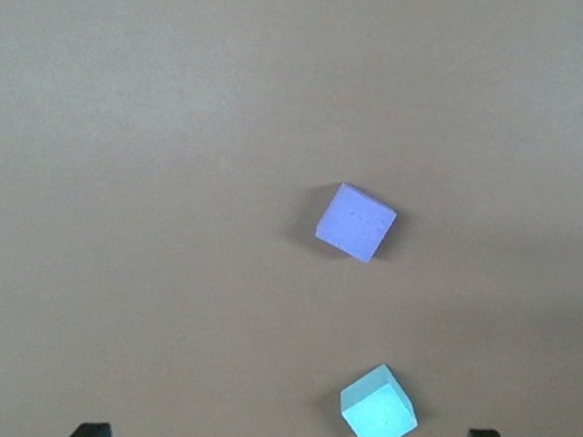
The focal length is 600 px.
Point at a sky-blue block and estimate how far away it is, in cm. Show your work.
Position in the image: (377, 408)
Endpoints: (352, 427), (404, 392)
Size in the image = sqrt((404 - 352)^2 + (427 - 392)^2) = 63 px
Actual size: about 6.7 cm
Distance from the camera = focal length * actual size / size in the image = 600 * 6.7 / 63 = 63.8 cm
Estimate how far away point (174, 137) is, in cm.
66.1
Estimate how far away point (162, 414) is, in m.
0.706
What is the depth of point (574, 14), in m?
0.643
